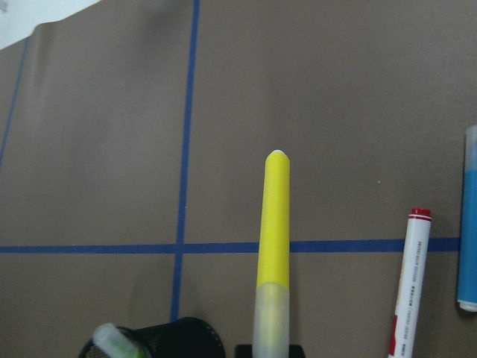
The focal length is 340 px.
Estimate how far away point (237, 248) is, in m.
0.337
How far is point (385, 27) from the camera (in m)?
0.320
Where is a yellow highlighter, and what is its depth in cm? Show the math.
Pixel: (272, 298)
Endpoints: (258, 253), (288, 254)
Span in pixels = √((288 − 258)² + (254 − 253)²) = 30 px
Real span ≈ 1.4 cm
Depth = focal length × real span / span in pixels = 340 × 1.4 / 30 = 15.9 cm
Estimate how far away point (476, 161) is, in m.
0.250
